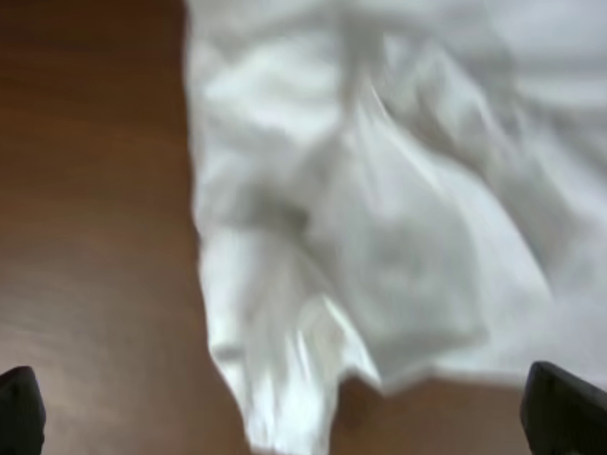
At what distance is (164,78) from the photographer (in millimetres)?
254

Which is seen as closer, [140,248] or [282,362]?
[282,362]

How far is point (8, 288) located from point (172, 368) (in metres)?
0.110

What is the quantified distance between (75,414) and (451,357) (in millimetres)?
213

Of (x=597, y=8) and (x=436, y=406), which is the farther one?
(x=436, y=406)

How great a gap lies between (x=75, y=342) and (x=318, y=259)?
14.9 cm

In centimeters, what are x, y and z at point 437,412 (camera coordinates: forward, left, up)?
(24.9, -6.6, -9.1)

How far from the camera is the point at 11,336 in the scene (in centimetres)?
28.9

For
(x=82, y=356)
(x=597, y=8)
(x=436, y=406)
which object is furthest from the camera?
(x=82, y=356)

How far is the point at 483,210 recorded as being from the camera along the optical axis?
0.233m

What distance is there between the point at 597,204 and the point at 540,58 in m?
0.069

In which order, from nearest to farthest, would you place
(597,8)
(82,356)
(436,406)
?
1. (597,8)
2. (436,406)
3. (82,356)

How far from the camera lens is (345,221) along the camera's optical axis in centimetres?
24.5

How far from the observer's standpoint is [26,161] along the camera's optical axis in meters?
0.274

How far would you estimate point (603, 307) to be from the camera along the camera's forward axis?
0.749ft

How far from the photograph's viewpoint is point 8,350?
0.290 meters

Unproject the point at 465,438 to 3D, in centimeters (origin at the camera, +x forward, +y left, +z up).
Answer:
(24.8, -7.9, -10.4)

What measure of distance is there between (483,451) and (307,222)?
5.54 inches

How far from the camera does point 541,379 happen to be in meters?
0.091

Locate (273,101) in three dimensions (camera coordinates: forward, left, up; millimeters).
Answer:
(244, 15, 62)

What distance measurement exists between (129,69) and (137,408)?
18.6 cm

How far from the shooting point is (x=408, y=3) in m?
0.226

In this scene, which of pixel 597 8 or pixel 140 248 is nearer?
pixel 597 8
